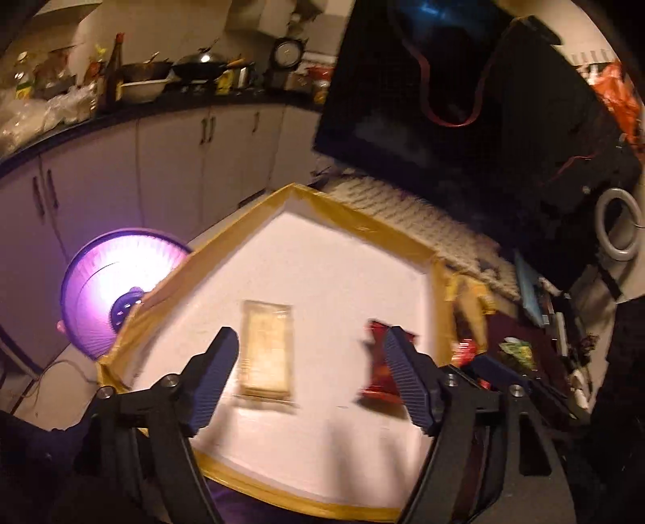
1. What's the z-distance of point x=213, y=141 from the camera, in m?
1.044 m.
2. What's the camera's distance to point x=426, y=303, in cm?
28.5 cm.
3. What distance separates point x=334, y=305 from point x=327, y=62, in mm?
2138 mm.
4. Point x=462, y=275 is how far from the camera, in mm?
271 mm.
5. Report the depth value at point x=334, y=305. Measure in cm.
24.2 cm.
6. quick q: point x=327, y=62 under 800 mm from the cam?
No.
